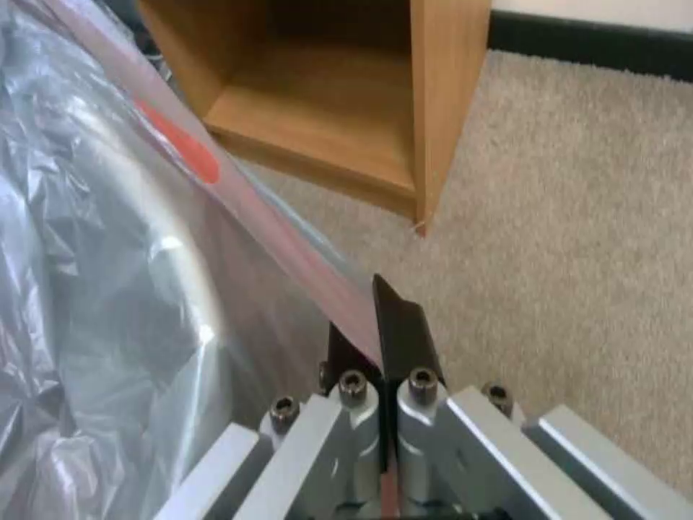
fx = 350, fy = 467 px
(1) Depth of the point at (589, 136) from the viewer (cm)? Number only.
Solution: 53.4
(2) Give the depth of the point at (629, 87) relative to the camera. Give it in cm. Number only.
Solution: 55.7
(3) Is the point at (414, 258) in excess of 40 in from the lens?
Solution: nope
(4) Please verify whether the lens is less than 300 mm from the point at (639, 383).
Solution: nope
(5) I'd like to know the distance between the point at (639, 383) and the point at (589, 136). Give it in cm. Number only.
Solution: 28.9
